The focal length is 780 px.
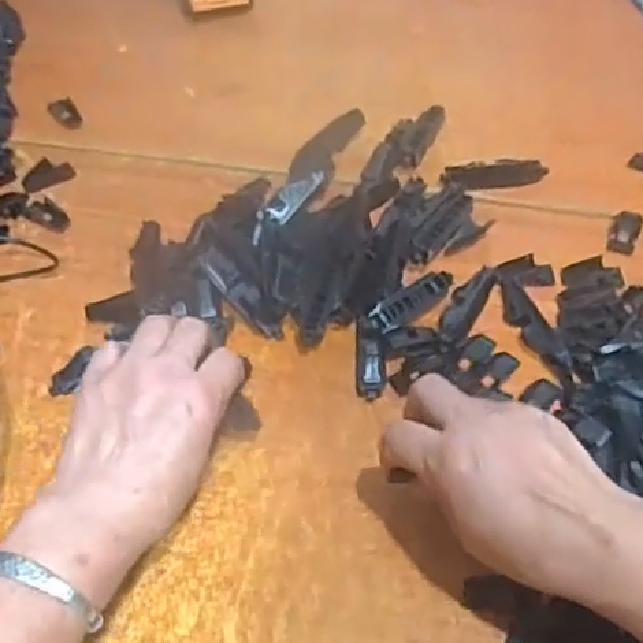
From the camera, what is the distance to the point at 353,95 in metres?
0.71

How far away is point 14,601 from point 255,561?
0.15 m

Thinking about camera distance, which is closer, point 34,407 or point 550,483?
point 550,483

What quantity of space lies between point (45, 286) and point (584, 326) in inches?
15.19

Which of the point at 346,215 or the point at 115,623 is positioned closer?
the point at 115,623

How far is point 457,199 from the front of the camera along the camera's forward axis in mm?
613

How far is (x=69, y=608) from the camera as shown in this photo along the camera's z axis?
33.1 centimetres

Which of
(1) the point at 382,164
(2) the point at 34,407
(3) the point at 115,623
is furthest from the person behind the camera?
(1) the point at 382,164

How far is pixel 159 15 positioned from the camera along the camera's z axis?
80.8cm

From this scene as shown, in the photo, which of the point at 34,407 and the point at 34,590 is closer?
the point at 34,590

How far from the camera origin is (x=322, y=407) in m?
0.50

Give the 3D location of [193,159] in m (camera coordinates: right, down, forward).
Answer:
(-0.108, -0.136, 0.670)

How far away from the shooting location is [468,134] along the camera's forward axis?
662 millimetres

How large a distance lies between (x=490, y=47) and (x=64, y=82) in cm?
39.8

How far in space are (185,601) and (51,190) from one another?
36.8 cm

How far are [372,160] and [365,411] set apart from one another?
23.4 centimetres

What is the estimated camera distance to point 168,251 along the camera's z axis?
58.0 cm

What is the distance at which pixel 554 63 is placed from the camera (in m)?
0.73

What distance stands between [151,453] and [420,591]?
0.17m

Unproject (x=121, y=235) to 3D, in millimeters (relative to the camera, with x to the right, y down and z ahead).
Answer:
(-155, -66, 611)

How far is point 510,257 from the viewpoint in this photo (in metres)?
0.58

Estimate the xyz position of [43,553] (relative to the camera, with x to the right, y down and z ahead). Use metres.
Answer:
(-0.123, 0.103, 0.340)

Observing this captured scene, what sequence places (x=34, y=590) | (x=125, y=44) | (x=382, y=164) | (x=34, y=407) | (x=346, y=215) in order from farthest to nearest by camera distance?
1. (x=125, y=44)
2. (x=382, y=164)
3. (x=346, y=215)
4. (x=34, y=407)
5. (x=34, y=590)
